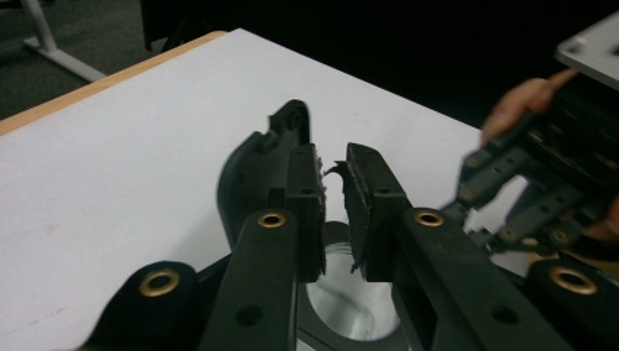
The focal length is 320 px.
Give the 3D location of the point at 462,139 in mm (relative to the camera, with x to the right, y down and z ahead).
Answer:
(219, -52, 455)

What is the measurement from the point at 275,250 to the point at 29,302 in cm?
24.7

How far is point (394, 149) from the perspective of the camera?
0.409 meters

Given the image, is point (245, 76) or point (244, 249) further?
point (245, 76)

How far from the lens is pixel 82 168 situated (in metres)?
0.293

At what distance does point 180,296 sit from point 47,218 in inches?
10.88

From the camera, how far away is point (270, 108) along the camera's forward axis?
416mm

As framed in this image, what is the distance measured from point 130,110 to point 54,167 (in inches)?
4.06

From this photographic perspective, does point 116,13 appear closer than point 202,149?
No

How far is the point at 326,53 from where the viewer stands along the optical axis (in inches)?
28.90

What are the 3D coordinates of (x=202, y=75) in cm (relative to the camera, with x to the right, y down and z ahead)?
(-14.9, -13.9, 43.7)

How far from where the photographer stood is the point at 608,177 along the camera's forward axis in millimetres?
156

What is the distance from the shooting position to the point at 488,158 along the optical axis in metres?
0.190

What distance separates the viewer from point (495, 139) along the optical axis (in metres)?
0.190

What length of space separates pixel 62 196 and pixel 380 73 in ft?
2.030

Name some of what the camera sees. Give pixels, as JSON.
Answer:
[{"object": "black hinged lid", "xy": [263, 171]}]

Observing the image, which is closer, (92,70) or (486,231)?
(486,231)

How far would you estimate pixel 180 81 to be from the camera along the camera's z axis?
1.373 feet
